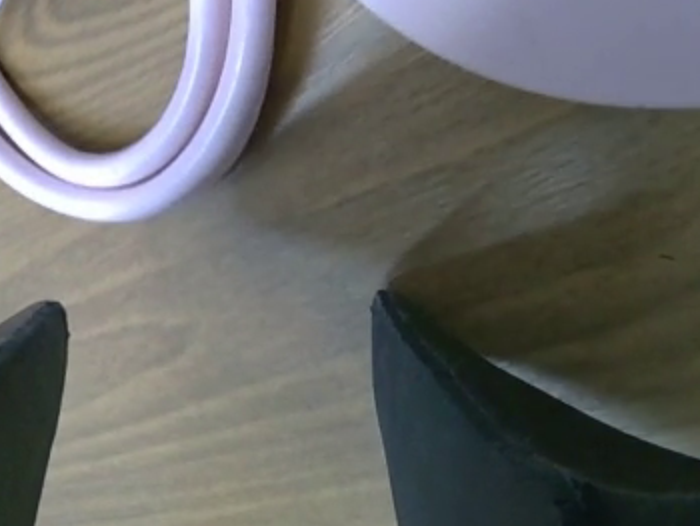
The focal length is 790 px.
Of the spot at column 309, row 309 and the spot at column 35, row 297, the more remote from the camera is the spot at column 35, row 297.
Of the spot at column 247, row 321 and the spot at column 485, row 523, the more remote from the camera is the spot at column 247, row 321.
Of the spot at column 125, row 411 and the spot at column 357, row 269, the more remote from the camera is the spot at column 125, row 411.
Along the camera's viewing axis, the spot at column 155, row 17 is 147 millimetres out.
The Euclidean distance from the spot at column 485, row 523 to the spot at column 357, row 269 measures 72 millimetres.
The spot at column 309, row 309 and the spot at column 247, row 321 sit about 18 millimetres from each other.
